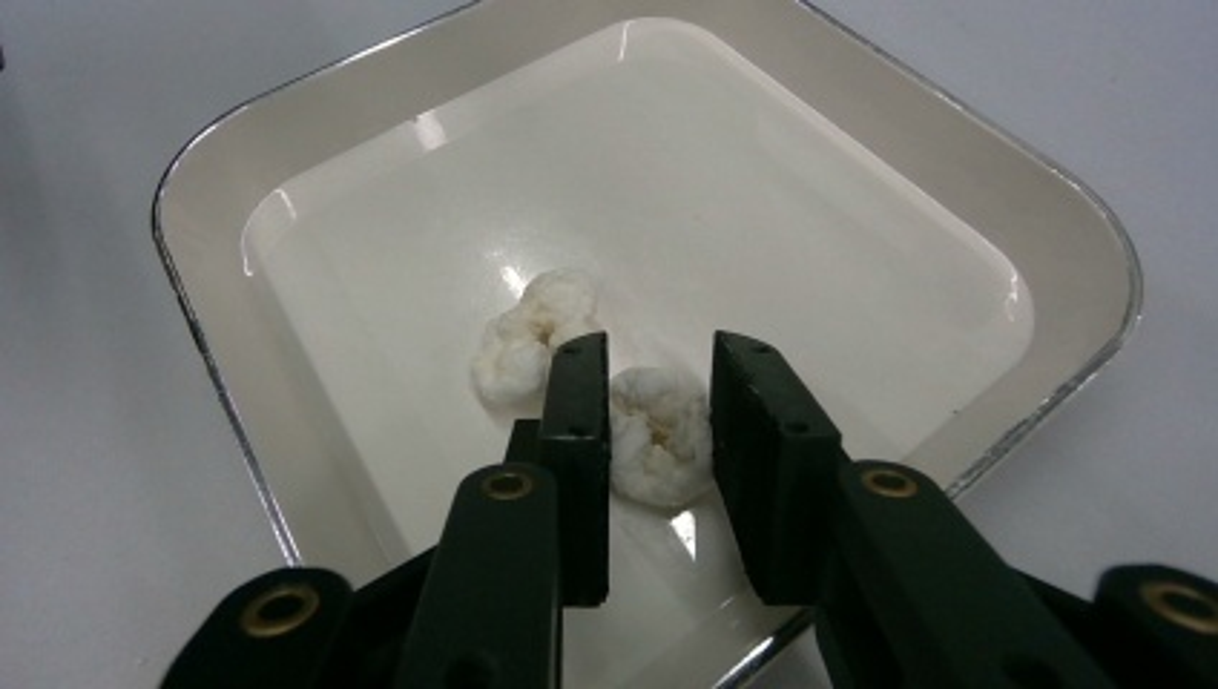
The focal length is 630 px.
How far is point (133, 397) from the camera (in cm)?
12.4
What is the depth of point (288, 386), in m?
0.121
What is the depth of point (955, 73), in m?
0.163
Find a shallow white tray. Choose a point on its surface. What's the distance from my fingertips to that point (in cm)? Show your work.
Where the fingertips would meet: at (657, 380), depth ~ 11.2 cm
Shallow white tray: at (690, 150), depth ~ 15.0 cm
Ahead = object depth - fingertip depth = 15.0 - 11.2 = 3.8 cm
Right of the fingertips ~ 1.1 cm
Down from the fingertips ~ -5.3 cm
Distance = sqrt(ahead**2 + right**2 + down**2) = sqrt(3.8**2 + 1.1**2 + (-5.3)**2) = 6.6 cm
